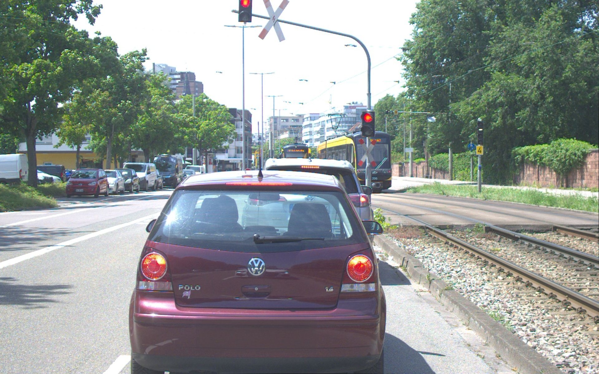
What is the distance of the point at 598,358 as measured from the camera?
347 inches

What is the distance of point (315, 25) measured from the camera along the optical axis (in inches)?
1225

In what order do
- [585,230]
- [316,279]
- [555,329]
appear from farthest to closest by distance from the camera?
[585,230] > [555,329] > [316,279]

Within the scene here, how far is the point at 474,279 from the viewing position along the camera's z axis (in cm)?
1486

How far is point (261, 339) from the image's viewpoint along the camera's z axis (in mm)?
6336

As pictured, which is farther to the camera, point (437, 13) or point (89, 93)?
point (437, 13)

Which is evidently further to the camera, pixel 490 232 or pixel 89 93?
pixel 89 93

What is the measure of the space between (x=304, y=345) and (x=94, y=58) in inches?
1768

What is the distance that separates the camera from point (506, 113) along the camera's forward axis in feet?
228

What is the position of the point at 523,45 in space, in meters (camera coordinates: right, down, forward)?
(14.99, -9.05, 70.87)

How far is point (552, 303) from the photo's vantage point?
12.3 meters

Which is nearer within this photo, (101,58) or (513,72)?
(101,58)

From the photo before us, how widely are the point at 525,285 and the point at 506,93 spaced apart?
56.5 meters

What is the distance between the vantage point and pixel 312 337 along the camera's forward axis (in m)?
6.27

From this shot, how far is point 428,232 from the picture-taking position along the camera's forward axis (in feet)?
78.3

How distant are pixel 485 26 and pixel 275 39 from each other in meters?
44.7

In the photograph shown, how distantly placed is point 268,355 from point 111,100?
59.5 m

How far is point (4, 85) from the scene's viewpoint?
42.1m

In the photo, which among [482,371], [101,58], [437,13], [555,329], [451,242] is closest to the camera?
[482,371]

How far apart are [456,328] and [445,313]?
1.03 metres

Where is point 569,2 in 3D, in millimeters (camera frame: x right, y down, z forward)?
(17753, -11712, 69889)

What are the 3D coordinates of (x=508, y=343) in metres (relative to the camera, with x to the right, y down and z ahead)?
(1.74, 1.31, 8.80)

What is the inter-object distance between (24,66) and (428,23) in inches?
1397
